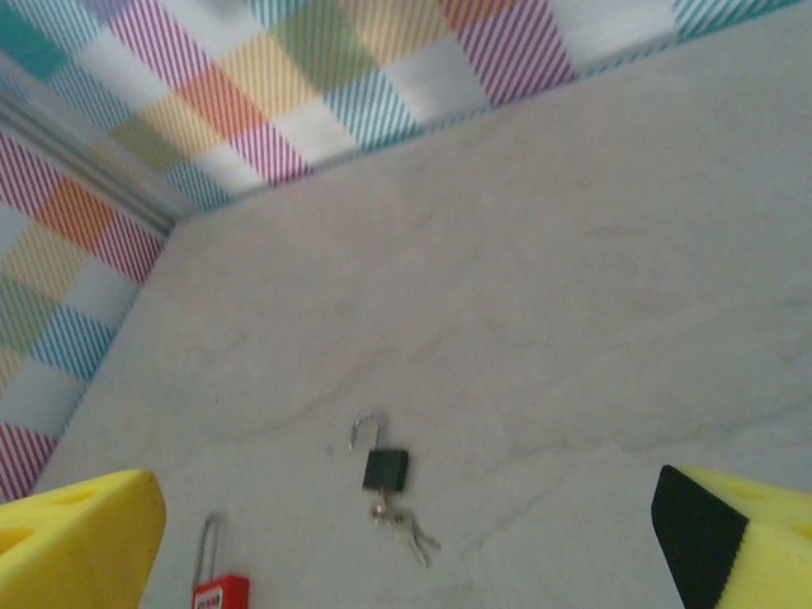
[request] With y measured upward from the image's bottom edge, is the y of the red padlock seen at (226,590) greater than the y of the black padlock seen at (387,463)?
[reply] no
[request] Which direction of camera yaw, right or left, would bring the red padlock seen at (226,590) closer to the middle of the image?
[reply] left
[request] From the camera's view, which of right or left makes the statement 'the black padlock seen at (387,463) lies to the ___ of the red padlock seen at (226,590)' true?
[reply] right
